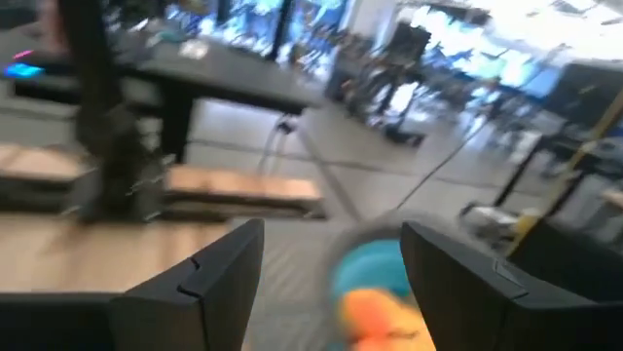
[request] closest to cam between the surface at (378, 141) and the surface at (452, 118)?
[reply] surface at (378, 141)
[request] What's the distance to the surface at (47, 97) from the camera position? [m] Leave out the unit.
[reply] 0.67
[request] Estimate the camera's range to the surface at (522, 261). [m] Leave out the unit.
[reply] 2.02
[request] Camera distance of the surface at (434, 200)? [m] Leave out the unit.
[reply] 2.99
